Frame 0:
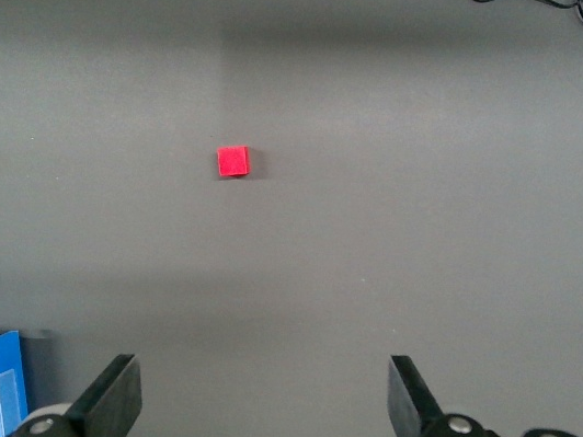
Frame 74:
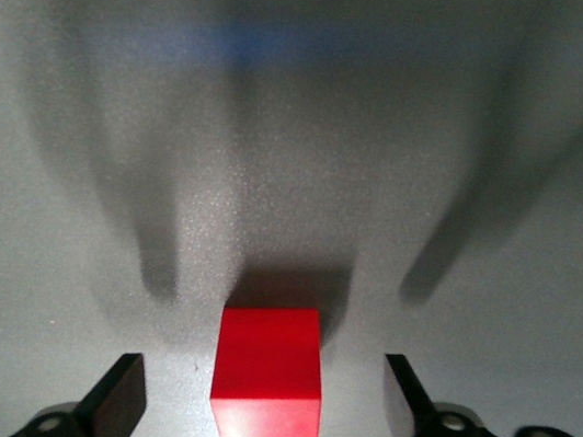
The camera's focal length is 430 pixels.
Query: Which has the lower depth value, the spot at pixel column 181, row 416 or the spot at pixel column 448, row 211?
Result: spot at pixel column 448, row 211
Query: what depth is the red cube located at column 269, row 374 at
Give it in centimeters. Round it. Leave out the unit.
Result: 13
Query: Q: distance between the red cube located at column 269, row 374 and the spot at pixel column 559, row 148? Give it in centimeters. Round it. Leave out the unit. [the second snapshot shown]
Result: 10
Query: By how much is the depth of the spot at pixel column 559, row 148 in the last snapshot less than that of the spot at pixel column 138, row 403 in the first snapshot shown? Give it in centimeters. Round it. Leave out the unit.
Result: 4
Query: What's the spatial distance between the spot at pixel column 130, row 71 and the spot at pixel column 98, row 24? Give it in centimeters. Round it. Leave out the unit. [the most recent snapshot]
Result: 1
